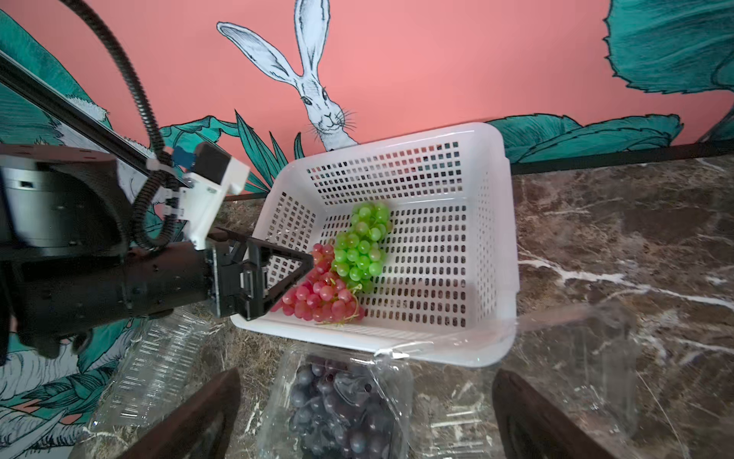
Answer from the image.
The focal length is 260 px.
Projected onto the approach axis, the distance from the fingertips to the white basket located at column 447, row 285 comes to 227mm.
Seen from the hand camera, aiming at the container located at column 360, row 413 calls for a shift down.
In the pointing direction, the distance still to close between the jaws and the container located at column 360, row 413 is 99mm.
To line the gripper up with the white basket, it needs to move 114mm right.
The left/right gap between the gripper fingers and the container located at column 360, row 413 measures 4mm left.
